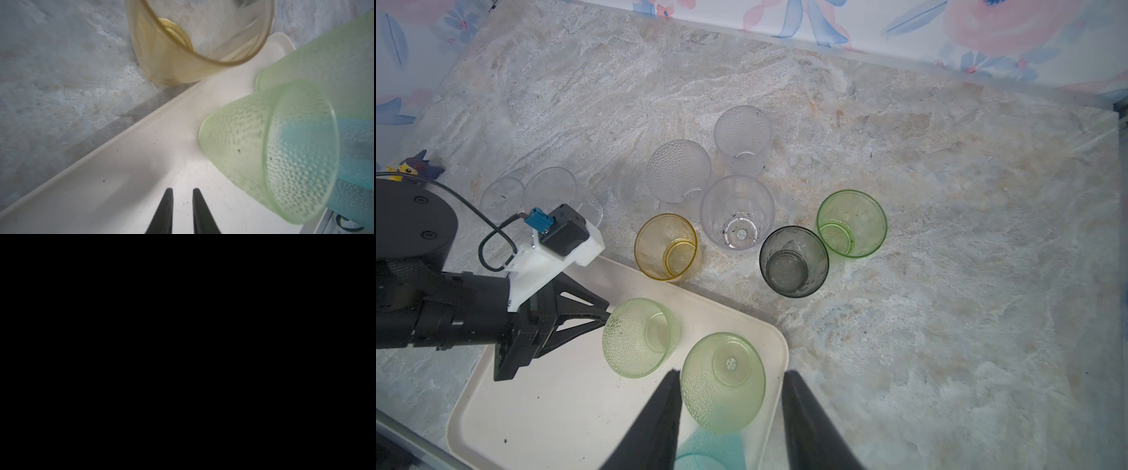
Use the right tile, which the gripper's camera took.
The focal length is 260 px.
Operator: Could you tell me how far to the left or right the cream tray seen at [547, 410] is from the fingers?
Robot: Left: 23.3cm.
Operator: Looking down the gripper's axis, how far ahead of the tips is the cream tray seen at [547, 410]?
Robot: Around 14.7cm.
